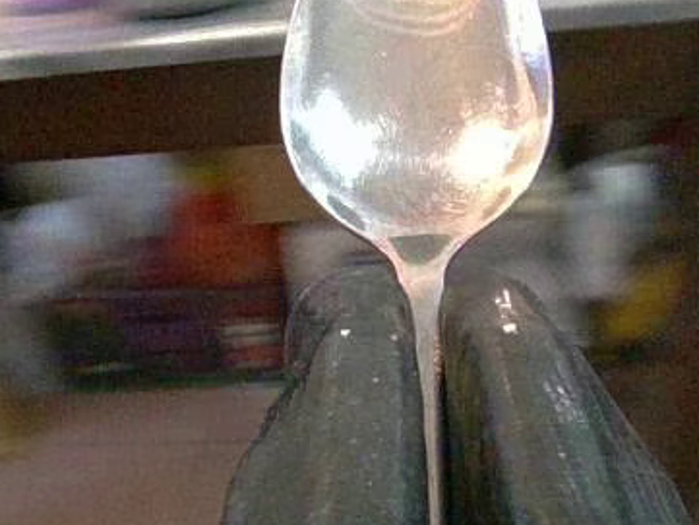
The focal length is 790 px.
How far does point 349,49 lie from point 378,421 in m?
0.071

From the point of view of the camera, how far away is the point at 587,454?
6.3 cm

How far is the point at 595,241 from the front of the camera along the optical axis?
993mm

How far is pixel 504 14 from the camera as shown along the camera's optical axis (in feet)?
0.386

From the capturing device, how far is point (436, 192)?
0.377ft

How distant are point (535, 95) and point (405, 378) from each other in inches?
2.46

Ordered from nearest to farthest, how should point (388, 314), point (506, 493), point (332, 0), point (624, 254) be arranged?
point (506, 493), point (388, 314), point (332, 0), point (624, 254)

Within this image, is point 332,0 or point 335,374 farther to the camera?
point 332,0

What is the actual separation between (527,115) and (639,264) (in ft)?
3.060

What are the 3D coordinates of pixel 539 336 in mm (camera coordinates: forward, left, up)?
(75, -18, -7)

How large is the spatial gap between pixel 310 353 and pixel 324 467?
0.056 feet

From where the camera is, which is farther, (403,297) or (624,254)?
(624,254)

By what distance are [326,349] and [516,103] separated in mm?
58

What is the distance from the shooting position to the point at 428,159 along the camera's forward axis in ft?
0.379

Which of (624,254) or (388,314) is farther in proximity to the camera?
(624,254)

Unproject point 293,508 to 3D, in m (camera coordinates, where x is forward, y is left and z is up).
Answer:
(0.059, 0.004, -0.018)

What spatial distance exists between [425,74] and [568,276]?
36.53 inches

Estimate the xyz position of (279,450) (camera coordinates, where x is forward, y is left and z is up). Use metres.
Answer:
(0.066, 0.006, -0.016)

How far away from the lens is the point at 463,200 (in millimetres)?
115

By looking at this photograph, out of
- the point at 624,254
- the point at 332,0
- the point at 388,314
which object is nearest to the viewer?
the point at 388,314

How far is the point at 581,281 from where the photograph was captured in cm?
100.5

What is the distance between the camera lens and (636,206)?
38.78 inches

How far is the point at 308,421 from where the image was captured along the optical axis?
2.63 inches
